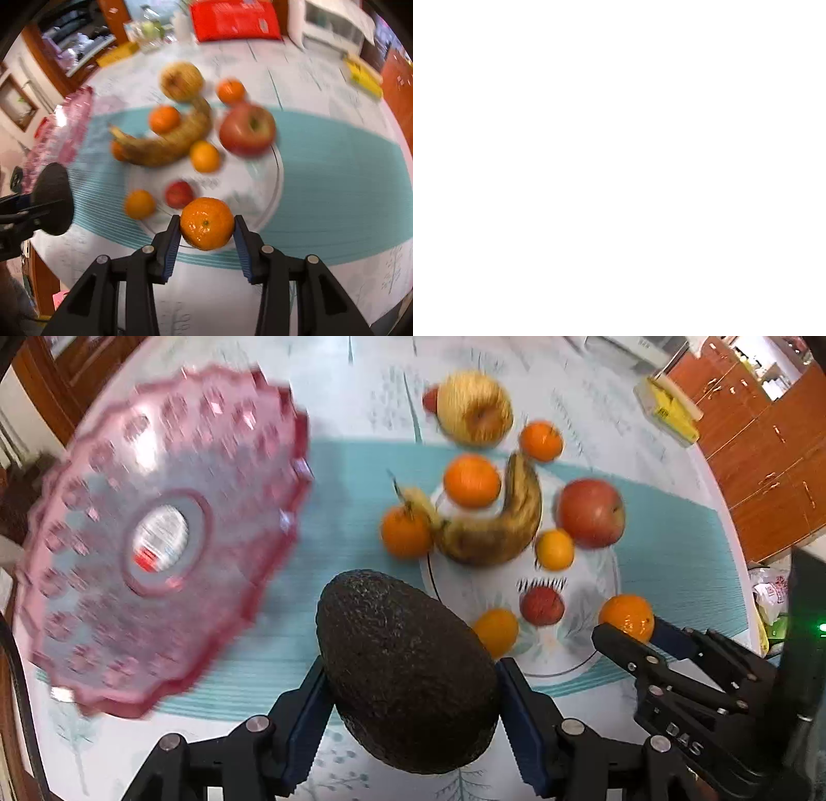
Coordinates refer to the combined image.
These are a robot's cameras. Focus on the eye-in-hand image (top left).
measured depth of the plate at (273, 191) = 16.7 centimeters
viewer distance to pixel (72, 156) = 19.3 centimeters
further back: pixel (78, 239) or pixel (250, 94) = pixel (250, 94)
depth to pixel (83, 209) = 18.9 centimeters
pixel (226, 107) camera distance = 22.6 centimeters
